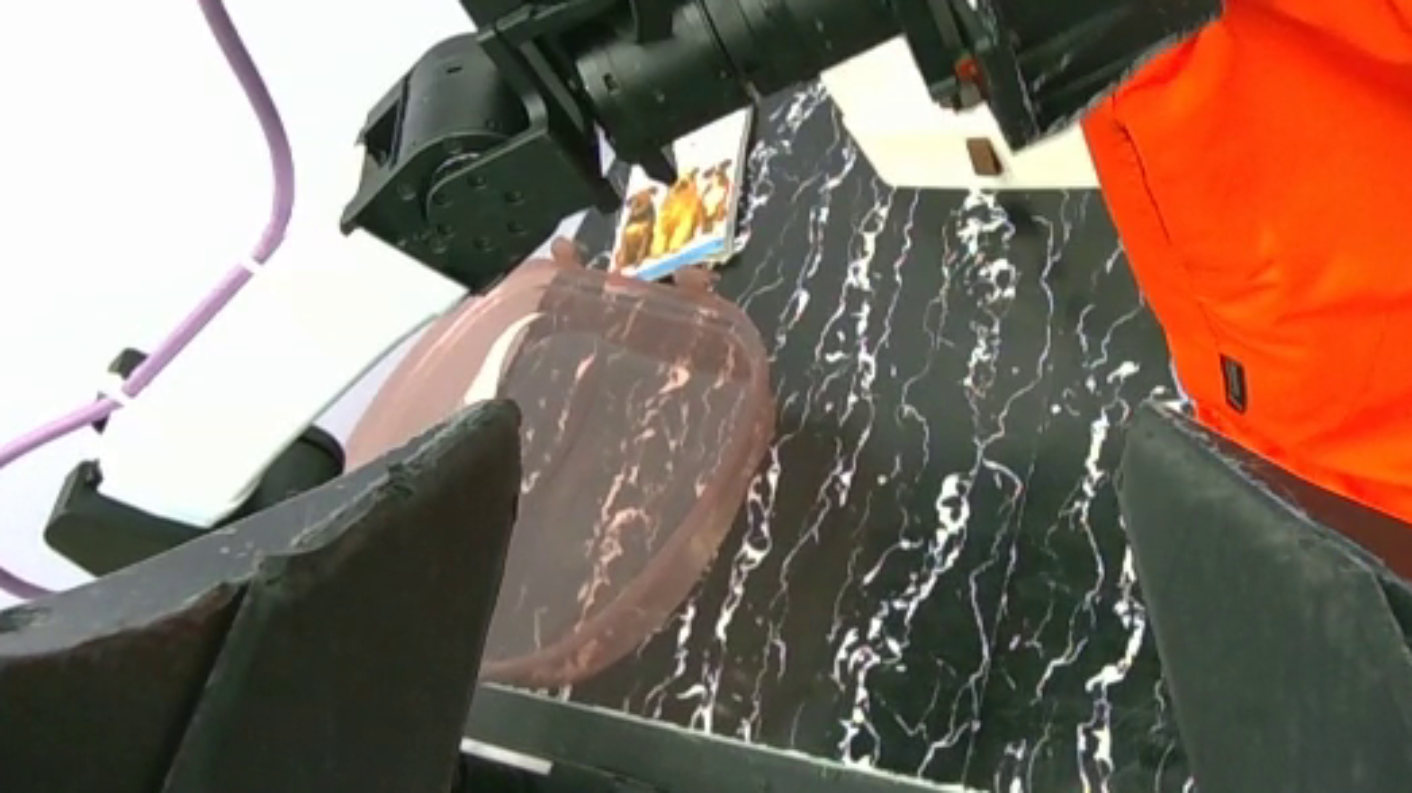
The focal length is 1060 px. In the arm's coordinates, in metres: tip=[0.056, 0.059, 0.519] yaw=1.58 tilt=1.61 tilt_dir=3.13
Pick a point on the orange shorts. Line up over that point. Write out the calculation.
Orange shorts: at (1405, 163)
Spot straight below the gripper: below the image
Error right in the image: about 0.142 m
Error up in the image: about 0.270 m
Image right, in the arm's axes = (cos(yaw), sin(yaw)) = (cos(1.58), sin(1.58)) = (-0.009, 1.000)
Image up, in the arm's axes = (-sin(yaw), cos(yaw)) = (-1.000, -0.009)
Move = error right * image right + error up * image up = 0.142 * (-0.009, 1.000) + 0.270 * (-1.000, -0.009) = (-0.271, 0.140) m
Target = tip + move = (0.056, 0.059) + (-0.271, 0.140) = (-0.215, 0.199) m
Distance to move = sqrt((-0.271)^2 + 0.140^2) = 0.305 m
Lined up before the move (within 0.02 m)? 0.305 >= 0.02, so no
